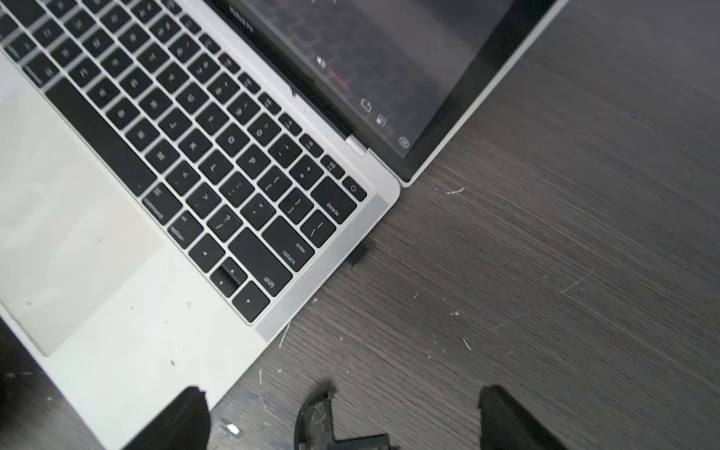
is the camera less than 0.1 metres away from the spot at pixel <210, 263>
Reply YES or NO. NO
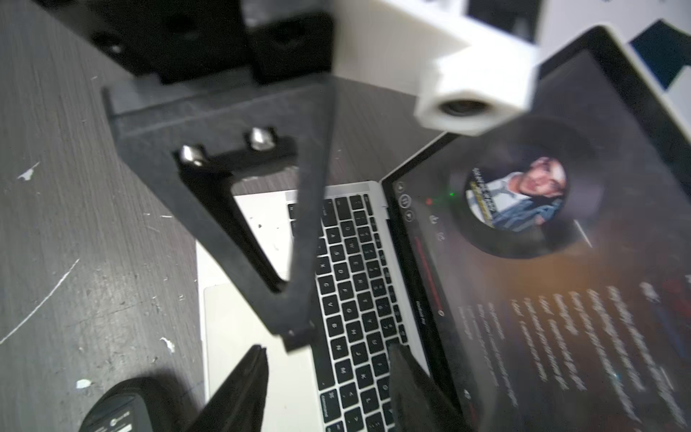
is the camera less than 0.1 metres away from the spot at pixel <429, 382>
Reply YES or NO. YES
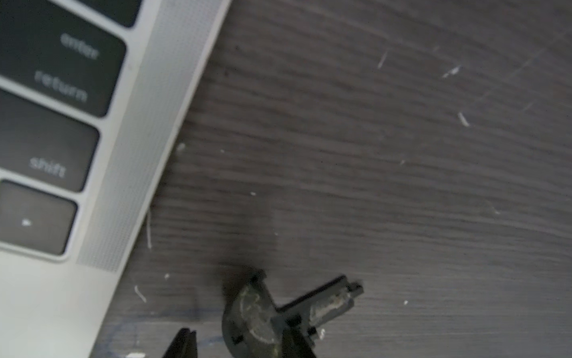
is the camera less than 0.1 metres away from the spot at pixel <194, 164>
Reply YES or NO. YES
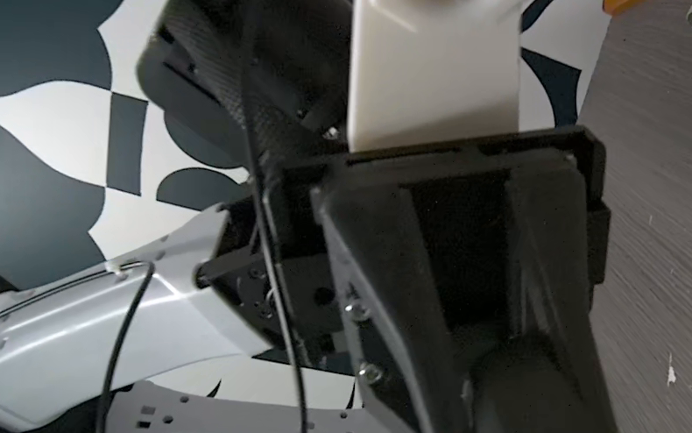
is the camera less than 0.5 metres away from the spot at pixel <139, 32>
Reply YES or NO. NO
